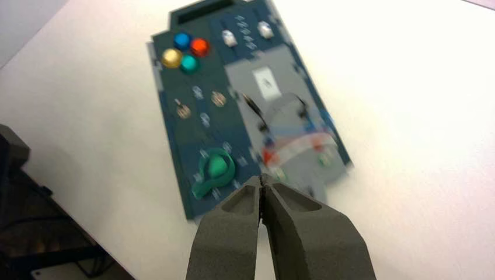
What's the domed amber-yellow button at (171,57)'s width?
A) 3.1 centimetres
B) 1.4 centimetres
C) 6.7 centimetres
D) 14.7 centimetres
A)
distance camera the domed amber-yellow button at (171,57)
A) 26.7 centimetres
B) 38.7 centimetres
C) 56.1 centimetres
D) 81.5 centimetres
B)
